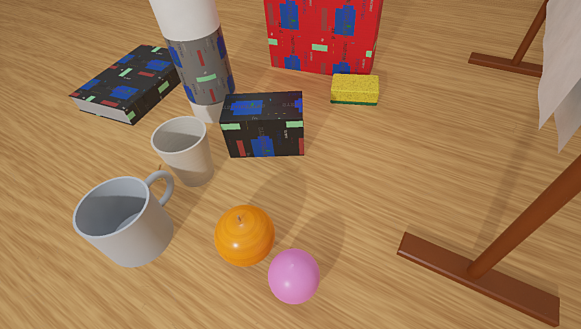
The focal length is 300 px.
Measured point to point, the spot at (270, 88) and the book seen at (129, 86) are 27.4 cm apart.
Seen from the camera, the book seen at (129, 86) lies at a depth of 57.4 cm.
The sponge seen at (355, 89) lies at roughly 53.0 cm from the camera.
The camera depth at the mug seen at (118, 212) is 39.7 cm.
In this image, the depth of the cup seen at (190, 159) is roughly 39.3 cm.
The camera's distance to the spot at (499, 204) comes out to 39.4 cm.
